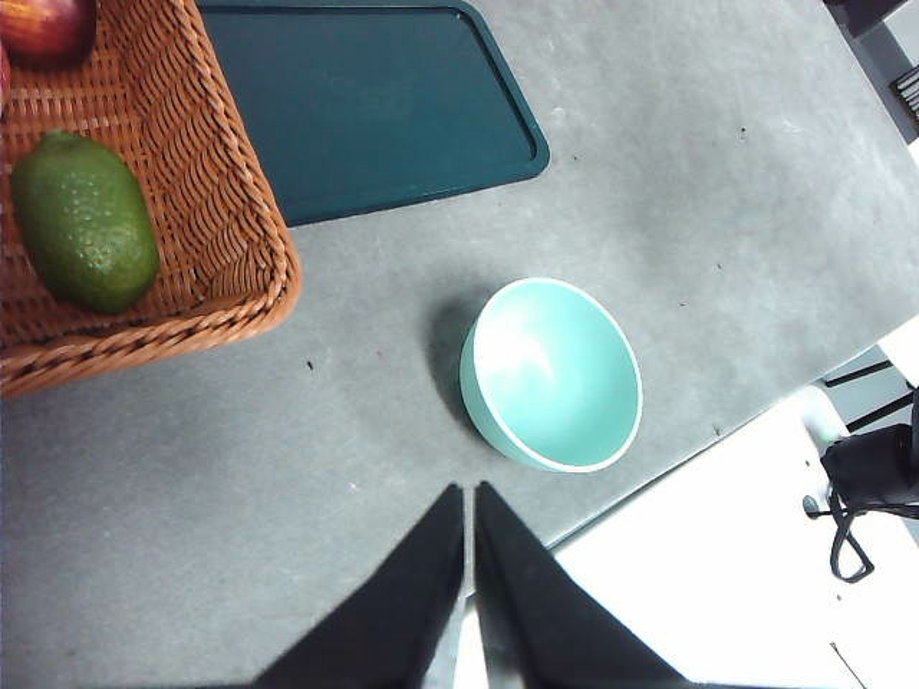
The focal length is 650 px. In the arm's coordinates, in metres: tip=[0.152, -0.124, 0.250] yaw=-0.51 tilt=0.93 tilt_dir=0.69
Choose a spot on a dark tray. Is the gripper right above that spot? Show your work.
Dark tray: pixel (366, 94)
Where the gripper would land: (257, 614)
Offset right in the picture ≈ 0.022 m
Offset up in the picture ≈ 0.338 m
Picture right, in the arm's axes = (cos(yaw), sin(yaw)) = (cos(-0.51), sin(-0.51)) = (0.873, -0.488)
Picture up, in the arm's axes = (-sin(yaw), cos(yaw)) = (0.488, 0.873)
Move = offset right * picture right + offset up * picture up = 0.022 * (0.873, -0.488) + 0.338 * (0.488, 0.873) = (0.184, 0.284) m
New position = tip + move = (0.152, -0.124) + (0.184, 0.284) = (0.336, 0.160) m
Distance to move = sqrt(0.184^2 + 0.284^2) = 0.338 m
Lined up (within 0.02 m)? 0.338 >= 0.02, so no
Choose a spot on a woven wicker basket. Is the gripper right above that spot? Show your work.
Woven wicker basket: pixel (217, 216)
Where the gripper would land: (257, 614)
Offset right in the picture ≈ -0.055 m
Offset up in the picture ≈ 0.182 m
Picture right, in the arm's axes = (cos(yaw), sin(yaw)) = (cos(-0.51), sin(-0.51)) = (0.873, -0.488)
Picture up, in the arm's axes = (-sin(yaw), cos(yaw)) = (0.488, 0.873)
Move = offset right * picture right + offset up * picture up = -0.055 * (0.873, -0.488) + 0.182 * (0.488, 0.873) = (0.041, 0.186) m
New position = tip + move = (0.152, -0.124) + (0.041, 0.186) = (0.193, 0.062) m
Distance to move = sqrt(0.041^2 + 0.186^2) = 0.190 m
Lined up (within 0.02 m)? 0.190 >= 0.02, so no
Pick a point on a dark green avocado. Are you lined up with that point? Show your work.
Dark green avocado: pixel (85, 218)
Where the gripper would land: (257, 614)
Offset right in the picture ≈ -0.105 m
Offset up in the picture ≈ 0.144 m
Picture right, in the arm's axes = (cos(yaw), sin(yaw)) = (cos(-0.51), sin(-0.51)) = (0.873, -0.488)
Picture up, in the arm's axes = (-sin(yaw), cos(yaw)) = (0.488, 0.873)
Move = offset right * picture right + offset up * picture up = -0.105 * (0.873, -0.488) + 0.144 * (0.488, 0.873) = (-0.021, 0.177) m
New position = tip + move = (0.152, -0.124) + (-0.021, 0.177) = (0.131, 0.053) m
Distance to move = sqrt((-0.021)^2 + 0.177^2) = 0.178 m
Lined up (within 0.02 m)? 0.178 >= 0.02, so no
